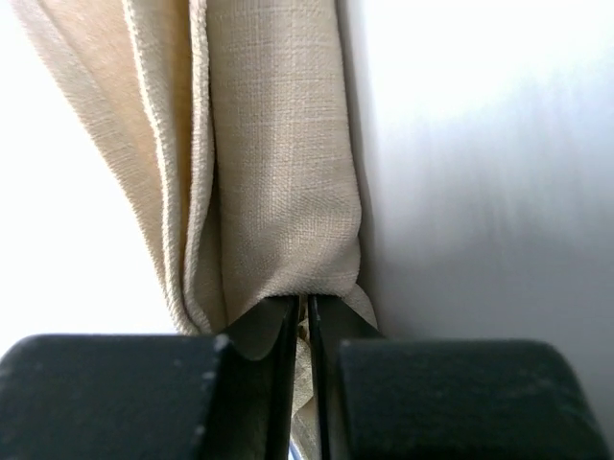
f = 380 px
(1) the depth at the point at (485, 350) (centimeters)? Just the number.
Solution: 3.6
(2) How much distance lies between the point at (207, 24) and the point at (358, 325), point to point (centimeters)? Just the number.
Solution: 9.0
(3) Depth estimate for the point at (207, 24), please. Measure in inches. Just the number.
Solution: 4.1
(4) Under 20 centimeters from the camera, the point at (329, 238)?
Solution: Yes
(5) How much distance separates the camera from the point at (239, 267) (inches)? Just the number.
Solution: 4.5
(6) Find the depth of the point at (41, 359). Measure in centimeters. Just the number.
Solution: 3.4
